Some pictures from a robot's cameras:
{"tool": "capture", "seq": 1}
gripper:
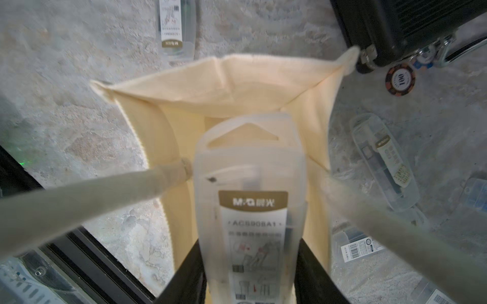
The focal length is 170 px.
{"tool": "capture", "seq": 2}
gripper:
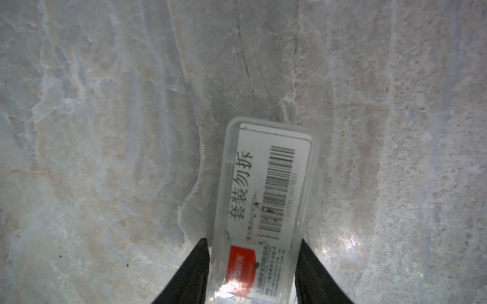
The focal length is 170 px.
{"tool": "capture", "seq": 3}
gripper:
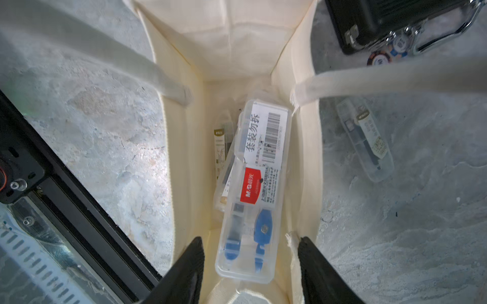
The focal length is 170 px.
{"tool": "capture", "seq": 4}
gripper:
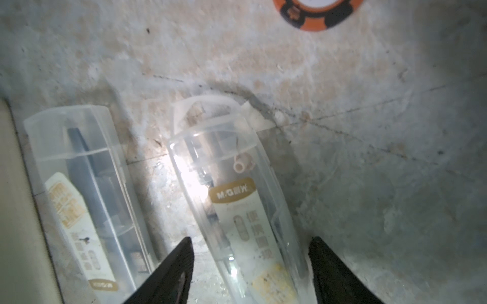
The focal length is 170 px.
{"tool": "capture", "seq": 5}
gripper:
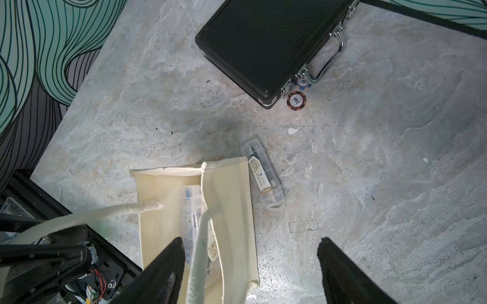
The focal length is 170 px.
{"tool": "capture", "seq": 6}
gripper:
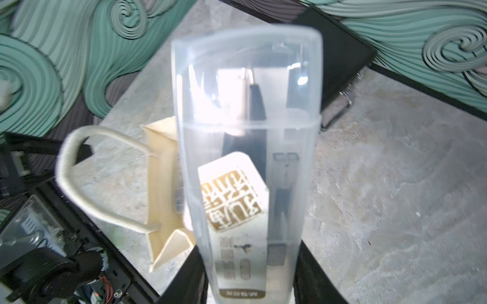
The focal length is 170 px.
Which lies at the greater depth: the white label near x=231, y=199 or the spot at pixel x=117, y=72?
spot at pixel x=117, y=72
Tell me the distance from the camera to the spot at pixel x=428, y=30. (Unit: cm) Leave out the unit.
35.6
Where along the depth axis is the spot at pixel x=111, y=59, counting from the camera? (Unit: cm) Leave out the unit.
51.7
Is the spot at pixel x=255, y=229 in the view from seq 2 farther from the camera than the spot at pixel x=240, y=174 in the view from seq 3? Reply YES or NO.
NO
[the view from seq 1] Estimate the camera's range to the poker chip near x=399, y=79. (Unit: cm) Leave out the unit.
23.7
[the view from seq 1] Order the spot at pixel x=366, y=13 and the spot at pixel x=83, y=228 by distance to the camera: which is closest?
spot at pixel x=366, y=13
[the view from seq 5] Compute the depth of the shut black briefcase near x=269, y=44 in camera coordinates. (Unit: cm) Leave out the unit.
32.9
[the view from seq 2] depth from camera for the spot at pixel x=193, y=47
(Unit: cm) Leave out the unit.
9.1
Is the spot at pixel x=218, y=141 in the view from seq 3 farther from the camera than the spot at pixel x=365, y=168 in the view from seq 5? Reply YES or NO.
NO
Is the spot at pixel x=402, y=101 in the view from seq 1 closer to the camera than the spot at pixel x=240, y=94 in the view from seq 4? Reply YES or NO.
NO
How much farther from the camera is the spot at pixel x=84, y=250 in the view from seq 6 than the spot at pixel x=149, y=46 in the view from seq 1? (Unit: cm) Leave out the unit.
19.9
